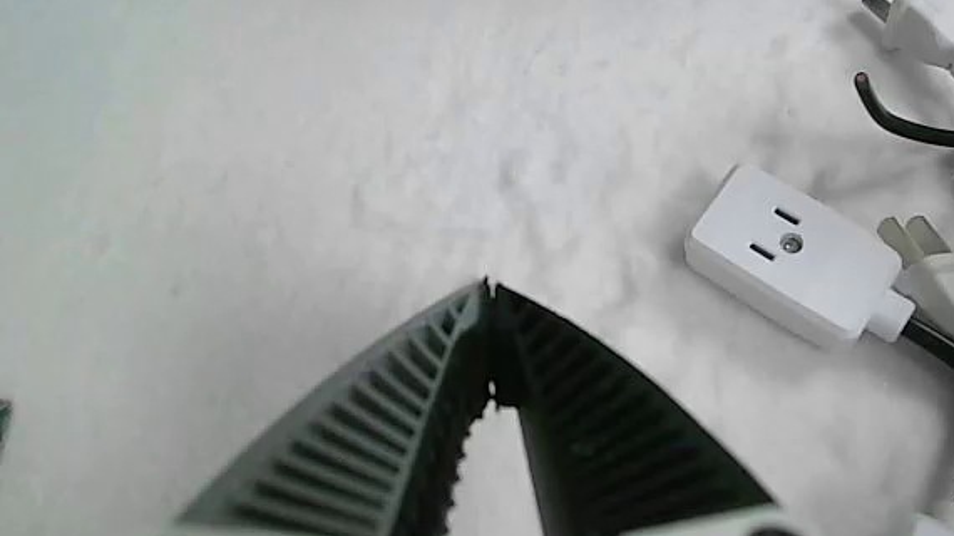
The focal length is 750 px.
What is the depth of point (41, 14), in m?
0.338
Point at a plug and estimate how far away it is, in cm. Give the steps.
Location: (767, 242)
Edge pixels: (772, 319), (837, 214)
Size in pixels = √((837 - 772)² + (319 - 214)²) = 123 px
Real size ≈ 3.3 cm
Depth = focal length × real size / size in pixels = 750 × 3.3 / 123 = 20.1 cm
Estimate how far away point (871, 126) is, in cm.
23.1
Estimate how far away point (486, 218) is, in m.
0.240
